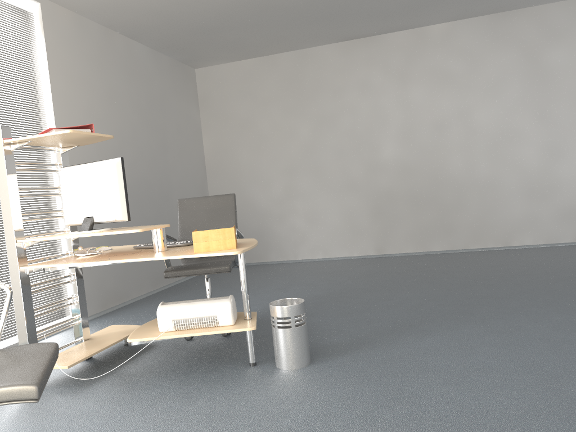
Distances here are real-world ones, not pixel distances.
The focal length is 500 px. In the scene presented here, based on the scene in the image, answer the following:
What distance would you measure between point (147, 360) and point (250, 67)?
16.5 feet

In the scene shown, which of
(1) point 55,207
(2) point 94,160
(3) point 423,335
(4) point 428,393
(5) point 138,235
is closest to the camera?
(4) point 428,393

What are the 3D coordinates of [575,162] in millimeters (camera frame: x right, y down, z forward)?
(3551, -657, 6169)

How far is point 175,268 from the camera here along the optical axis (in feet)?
11.9

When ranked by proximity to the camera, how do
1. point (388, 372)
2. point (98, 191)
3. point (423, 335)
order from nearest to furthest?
1. point (388, 372)
2. point (98, 191)
3. point (423, 335)

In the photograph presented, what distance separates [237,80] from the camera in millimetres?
7290

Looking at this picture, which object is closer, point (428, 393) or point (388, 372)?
point (428, 393)

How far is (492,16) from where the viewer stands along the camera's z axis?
6.30 metres

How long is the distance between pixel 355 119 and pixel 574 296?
12.6 ft

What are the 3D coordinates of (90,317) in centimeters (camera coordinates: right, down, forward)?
(-187, 96, 474)

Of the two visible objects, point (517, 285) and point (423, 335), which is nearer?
point (423, 335)

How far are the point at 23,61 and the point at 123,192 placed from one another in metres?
2.29

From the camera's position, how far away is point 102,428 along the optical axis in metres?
2.32

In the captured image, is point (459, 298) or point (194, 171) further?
point (194, 171)

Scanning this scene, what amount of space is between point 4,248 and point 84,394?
1.78 m

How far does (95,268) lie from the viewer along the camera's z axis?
16.1 ft

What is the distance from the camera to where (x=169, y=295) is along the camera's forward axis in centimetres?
562

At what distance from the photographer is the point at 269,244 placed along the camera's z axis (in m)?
7.33

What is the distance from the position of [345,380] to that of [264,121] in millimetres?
5174

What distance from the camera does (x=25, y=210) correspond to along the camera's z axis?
4207 millimetres

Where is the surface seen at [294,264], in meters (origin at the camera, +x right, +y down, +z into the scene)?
(0.09, 0.68, 7.04)

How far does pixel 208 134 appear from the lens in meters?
7.47

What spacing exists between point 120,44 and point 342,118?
3.00 m
